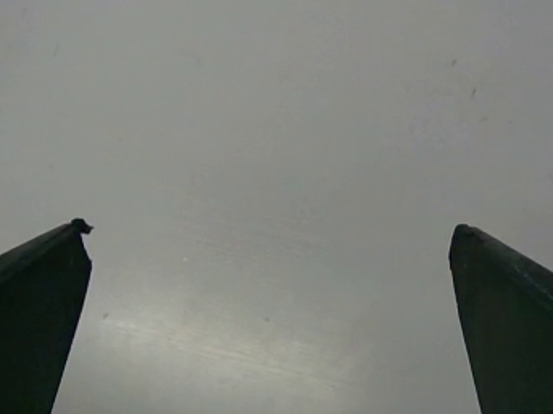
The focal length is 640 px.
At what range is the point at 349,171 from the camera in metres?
0.555

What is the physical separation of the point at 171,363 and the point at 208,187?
0.158 metres

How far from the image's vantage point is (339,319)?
507 mm

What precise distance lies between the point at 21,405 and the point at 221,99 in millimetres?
524

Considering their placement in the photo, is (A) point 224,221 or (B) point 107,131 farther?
(B) point 107,131

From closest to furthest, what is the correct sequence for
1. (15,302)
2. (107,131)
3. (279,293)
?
(15,302), (279,293), (107,131)

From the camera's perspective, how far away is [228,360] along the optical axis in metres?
0.518

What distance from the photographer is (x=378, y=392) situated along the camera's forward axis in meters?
0.479

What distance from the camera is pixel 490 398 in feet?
0.404

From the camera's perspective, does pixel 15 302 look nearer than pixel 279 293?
Yes

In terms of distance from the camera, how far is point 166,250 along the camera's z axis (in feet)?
1.875

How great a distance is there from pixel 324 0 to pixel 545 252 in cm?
33.1

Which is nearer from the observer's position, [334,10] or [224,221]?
[224,221]

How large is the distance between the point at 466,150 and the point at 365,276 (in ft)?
0.456

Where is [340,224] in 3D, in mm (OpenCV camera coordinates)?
(55, 14, 538)

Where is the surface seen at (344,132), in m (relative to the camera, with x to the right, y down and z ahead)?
(0.062, -0.068, 0.571)

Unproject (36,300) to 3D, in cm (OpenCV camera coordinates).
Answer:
(-4.6, 1.8, 12.2)

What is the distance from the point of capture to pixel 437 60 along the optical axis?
22.66 inches

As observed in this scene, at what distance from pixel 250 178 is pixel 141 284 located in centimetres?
13.5

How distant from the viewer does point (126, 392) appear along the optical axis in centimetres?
52.9

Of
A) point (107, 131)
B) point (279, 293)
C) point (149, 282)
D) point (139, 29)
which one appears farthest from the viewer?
point (139, 29)

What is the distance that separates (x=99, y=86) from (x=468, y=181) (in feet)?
1.289

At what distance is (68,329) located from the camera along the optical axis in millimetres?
141
